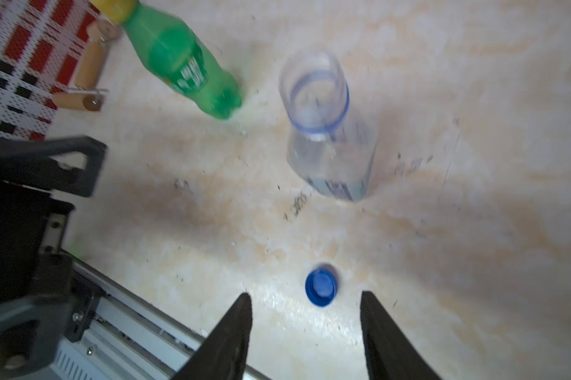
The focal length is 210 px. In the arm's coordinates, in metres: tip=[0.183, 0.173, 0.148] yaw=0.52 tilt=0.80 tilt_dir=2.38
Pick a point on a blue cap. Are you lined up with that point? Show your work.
Blue cap: at (320, 284)
Where the gripper would land, going straight down: (345, 278)
Error right in the picture ≈ -0.027 m
Error up in the picture ≈ -0.005 m
Picture right, in the arm's axes = (cos(yaw), sin(yaw)) = (cos(0.52), sin(0.52)) = (0.868, 0.497)
Picture up, in the arm's axes = (-sin(yaw), cos(yaw)) = (-0.497, 0.868)
Move = error right × picture right + error up × picture up = -0.027 × (0.868, 0.497) + (-0.005) × (-0.497, 0.868) = (-0.021, -0.018) m
New position = tip + move = (0.183, 0.173) + (-0.021, -0.018) = (0.162, 0.155) m
Length of the move = √((-0.021)² + (-0.018)²) = 0.028 m
Lined up (within 0.02 m)? 0.028 ≥ 0.02, so no
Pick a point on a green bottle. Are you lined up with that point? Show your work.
Green bottle: at (174, 56)
Where the gripper would land, going straight down: (345, 278)
Error right in the picture ≈ -0.150 m
Error up in the picture ≈ 0.202 m
Picture right, in the arm's axes = (cos(yaw), sin(yaw)) = (cos(0.52), sin(0.52)) = (0.868, 0.497)
Picture up, in the arm's axes = (-sin(yaw), cos(yaw)) = (-0.497, 0.868)
Move = error right × picture right + error up × picture up = -0.150 × (0.868, 0.497) + 0.202 × (-0.497, 0.868) = (-0.231, 0.101) m
New position = tip + move = (0.183, 0.173) + (-0.231, 0.101) = (-0.048, 0.274) m
Length of the move = √((-0.231)² + 0.101²) = 0.252 m
Lined up (within 0.02 m)? 0.252 ≥ 0.02, so no
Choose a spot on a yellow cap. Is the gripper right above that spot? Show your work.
Yellow cap: at (119, 17)
Where the gripper would land, going straight down: (345, 278)
Error right in the picture ≈ -0.163 m
Error up in the picture ≈ 0.202 m
Picture right, in the arm's axes = (cos(yaw), sin(yaw)) = (cos(0.52), sin(0.52)) = (0.868, 0.497)
Picture up, in the arm's axes = (-sin(yaw), cos(yaw)) = (-0.497, 0.868)
Move = error right × picture right + error up × picture up = -0.163 × (0.868, 0.497) + 0.202 × (-0.497, 0.868) = (-0.242, 0.094) m
New position = tip + move = (0.183, 0.173) + (-0.242, 0.094) = (-0.059, 0.267) m
Length of the move = √((-0.242)² + 0.094²) = 0.260 m
Lined up (within 0.02 m)? 0.260 ≥ 0.02, so no
